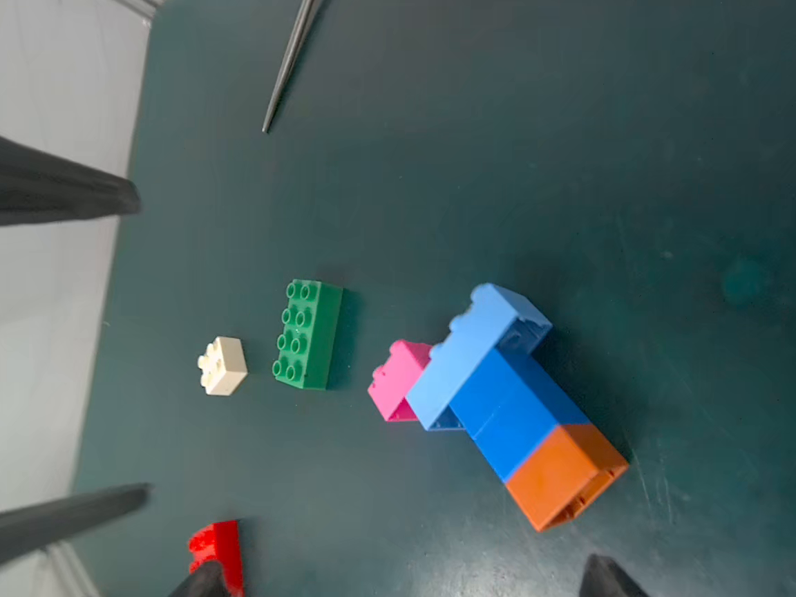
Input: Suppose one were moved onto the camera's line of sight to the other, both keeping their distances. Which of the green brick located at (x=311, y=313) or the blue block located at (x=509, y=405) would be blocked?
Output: The green brick.
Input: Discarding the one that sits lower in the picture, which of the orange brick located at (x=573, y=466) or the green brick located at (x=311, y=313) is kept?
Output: The green brick.
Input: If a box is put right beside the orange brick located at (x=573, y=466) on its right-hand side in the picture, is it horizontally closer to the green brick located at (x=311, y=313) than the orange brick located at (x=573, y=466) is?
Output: No.
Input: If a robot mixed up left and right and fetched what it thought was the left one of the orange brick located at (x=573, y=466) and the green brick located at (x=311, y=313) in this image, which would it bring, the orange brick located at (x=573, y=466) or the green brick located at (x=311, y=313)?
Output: The orange brick.
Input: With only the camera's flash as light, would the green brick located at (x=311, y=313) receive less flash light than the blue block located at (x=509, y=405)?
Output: Yes.
